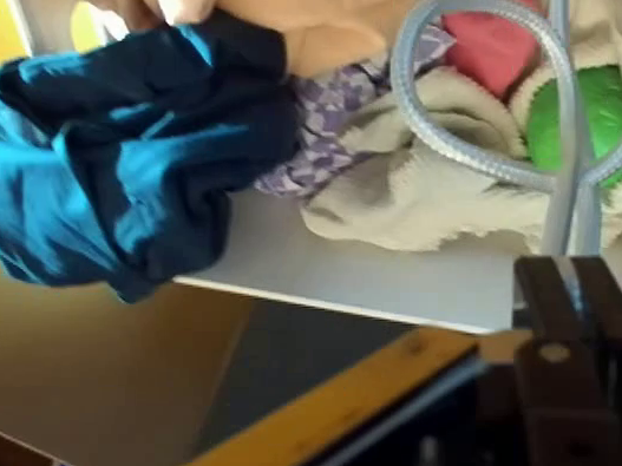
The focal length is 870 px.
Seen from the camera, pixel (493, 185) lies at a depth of 57.8 centimetres.
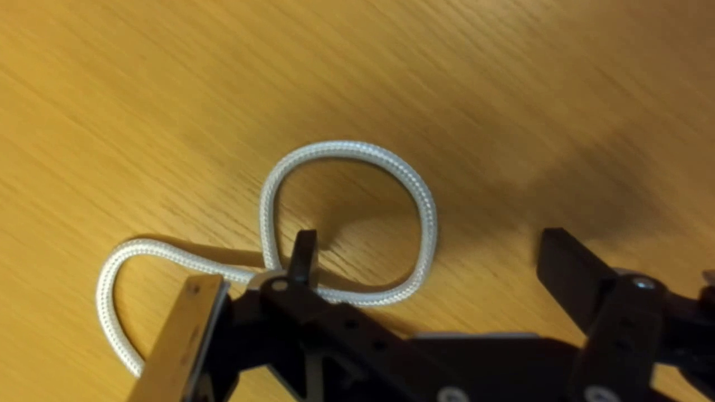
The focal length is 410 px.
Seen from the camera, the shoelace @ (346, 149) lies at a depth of 15.6 centimetres.
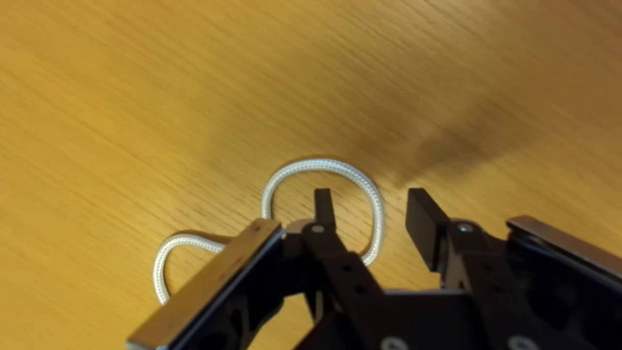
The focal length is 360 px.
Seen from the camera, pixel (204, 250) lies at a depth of 22.3 centimetres.
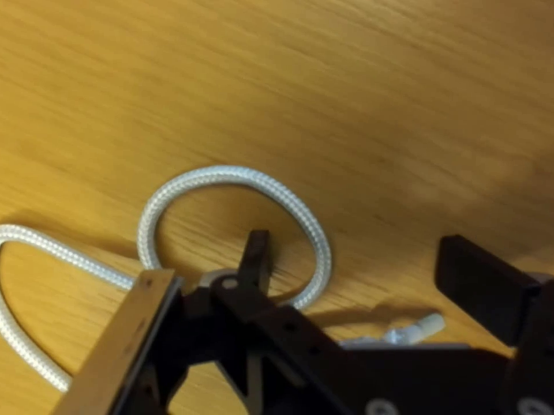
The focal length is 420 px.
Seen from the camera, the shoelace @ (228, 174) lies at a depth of 15.3 centimetres.
